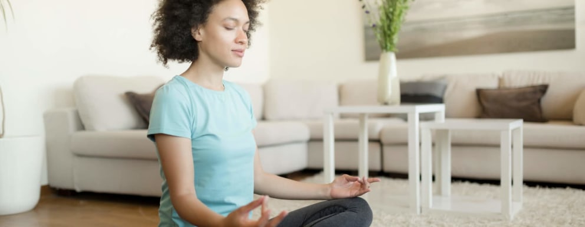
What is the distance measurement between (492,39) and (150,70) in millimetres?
2863

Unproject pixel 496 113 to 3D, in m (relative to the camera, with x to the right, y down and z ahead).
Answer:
(1.44, 0.00, 3.84)

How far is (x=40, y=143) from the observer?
3.00 m

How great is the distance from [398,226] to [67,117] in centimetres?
218

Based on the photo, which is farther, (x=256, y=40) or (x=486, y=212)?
(x=256, y=40)

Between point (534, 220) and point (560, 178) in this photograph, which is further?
point (560, 178)

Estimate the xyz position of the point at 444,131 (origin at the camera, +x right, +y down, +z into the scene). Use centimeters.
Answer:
(80, 10, 288)

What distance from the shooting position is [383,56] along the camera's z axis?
2992mm

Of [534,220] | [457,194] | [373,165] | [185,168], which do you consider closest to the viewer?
[185,168]

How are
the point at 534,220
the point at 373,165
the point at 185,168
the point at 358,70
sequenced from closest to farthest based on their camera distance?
the point at 185,168 < the point at 534,220 < the point at 373,165 < the point at 358,70

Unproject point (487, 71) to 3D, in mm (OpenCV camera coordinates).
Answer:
(1689, -364, 4703)

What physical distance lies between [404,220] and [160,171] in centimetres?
153

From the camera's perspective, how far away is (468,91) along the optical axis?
13.6 feet

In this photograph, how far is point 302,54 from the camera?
565 centimetres

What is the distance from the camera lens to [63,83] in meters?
3.70

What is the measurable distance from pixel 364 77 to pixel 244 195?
418 cm

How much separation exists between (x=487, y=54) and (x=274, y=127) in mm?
2167

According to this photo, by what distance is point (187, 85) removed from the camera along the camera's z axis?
1.15 metres

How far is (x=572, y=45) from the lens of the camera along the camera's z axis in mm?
4332

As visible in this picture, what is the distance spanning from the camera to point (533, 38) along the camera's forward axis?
4.47 m

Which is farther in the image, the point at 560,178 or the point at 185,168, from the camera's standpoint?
the point at 560,178

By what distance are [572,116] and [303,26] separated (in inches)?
108

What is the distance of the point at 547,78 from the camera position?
12.9ft
